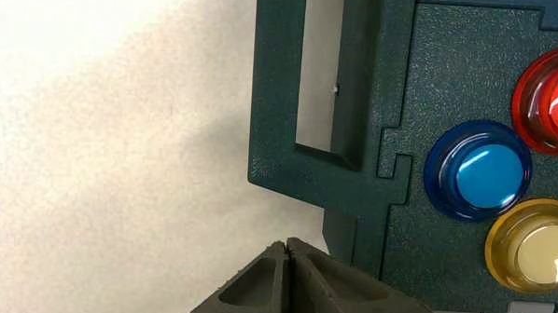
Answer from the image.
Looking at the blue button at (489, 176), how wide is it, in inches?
0.8 in.

